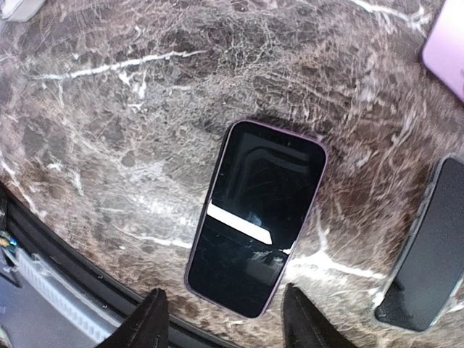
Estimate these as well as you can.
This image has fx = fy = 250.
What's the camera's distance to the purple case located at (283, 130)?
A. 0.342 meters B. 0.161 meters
B
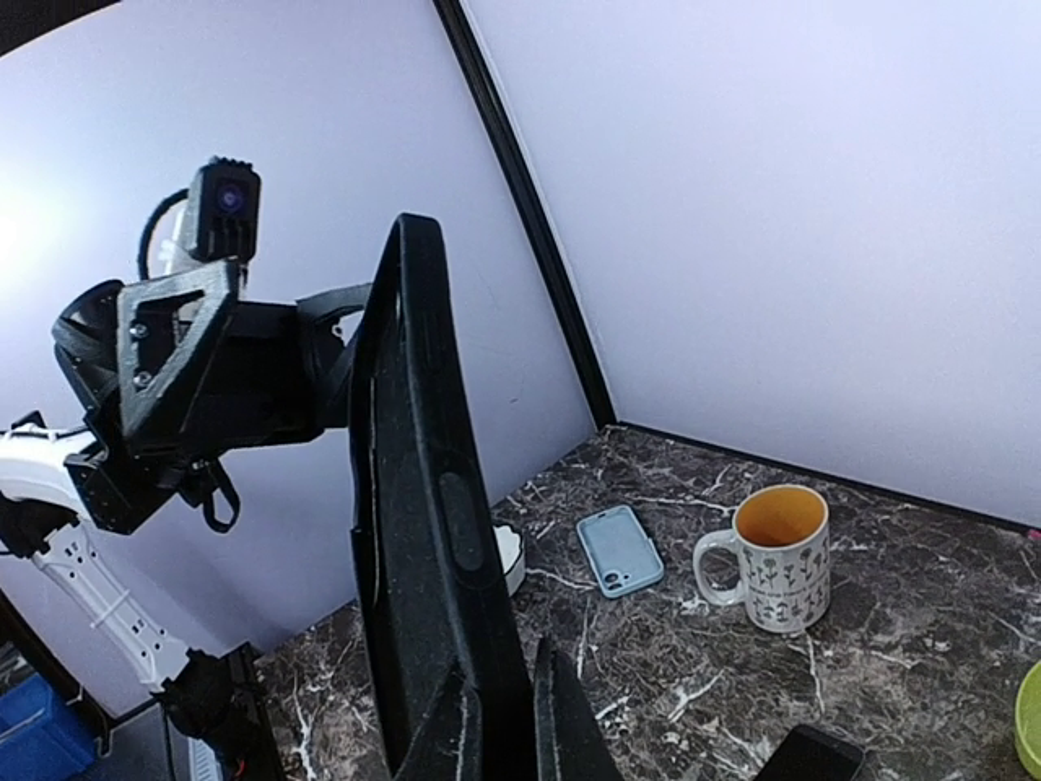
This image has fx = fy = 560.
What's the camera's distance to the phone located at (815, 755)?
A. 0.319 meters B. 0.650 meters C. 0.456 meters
A
